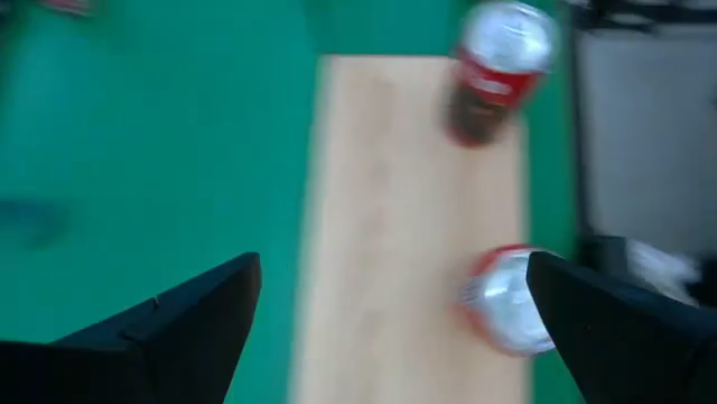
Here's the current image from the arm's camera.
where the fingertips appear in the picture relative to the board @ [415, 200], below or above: below
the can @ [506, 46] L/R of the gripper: right
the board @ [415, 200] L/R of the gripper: right
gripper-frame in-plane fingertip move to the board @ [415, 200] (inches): right: 1.6; down: 2.4
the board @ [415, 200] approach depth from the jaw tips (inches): 9.4
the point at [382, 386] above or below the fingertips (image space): below
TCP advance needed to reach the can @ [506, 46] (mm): 176
